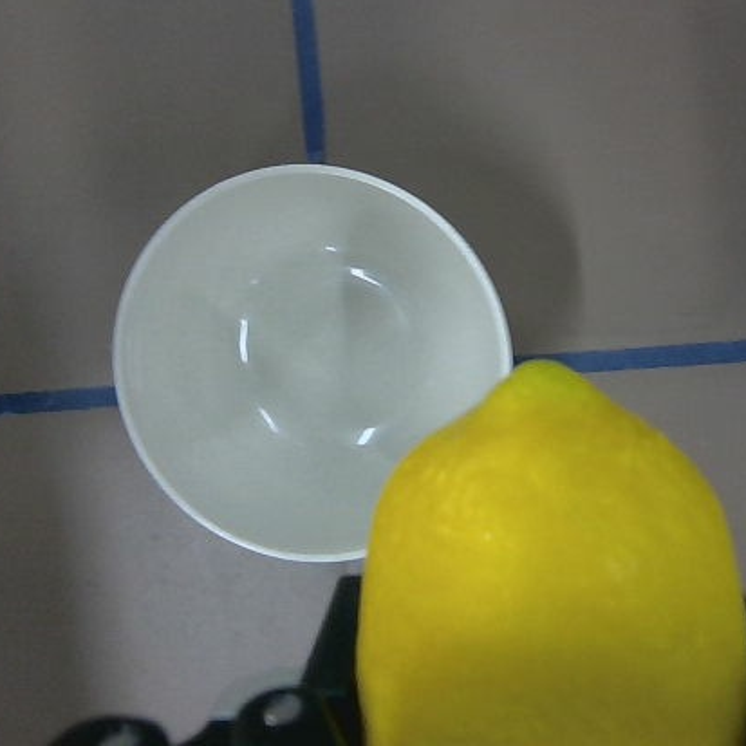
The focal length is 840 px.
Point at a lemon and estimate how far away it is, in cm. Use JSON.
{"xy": [551, 587], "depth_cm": 10.7}
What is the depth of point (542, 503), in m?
0.11
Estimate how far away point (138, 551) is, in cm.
40.4
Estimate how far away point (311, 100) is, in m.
0.38
